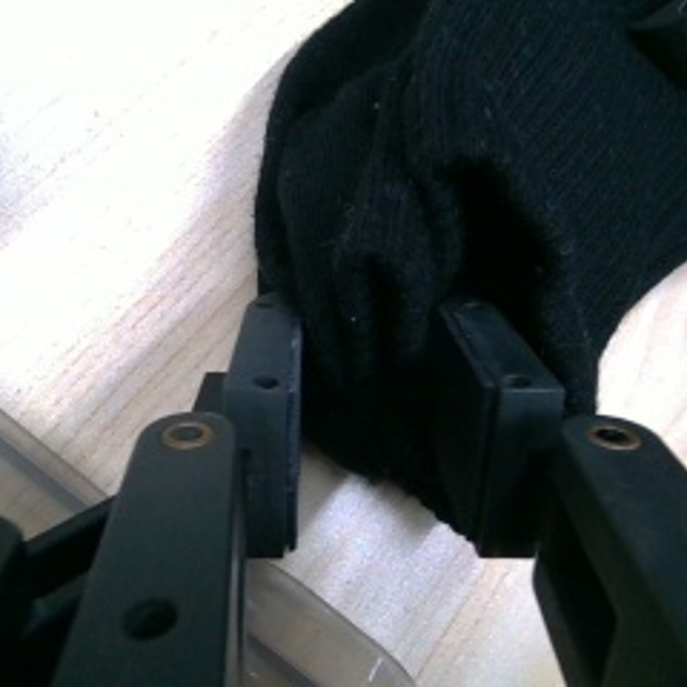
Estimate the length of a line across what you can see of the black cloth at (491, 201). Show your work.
Physical size ≈ 7.9 cm
Edges: (312, 36), (619, 319)
Size in the image = √((619 - 312)² + (319 - 36)²) = 418 px
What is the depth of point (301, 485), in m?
0.11
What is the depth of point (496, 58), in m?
0.10
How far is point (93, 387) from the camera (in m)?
0.10
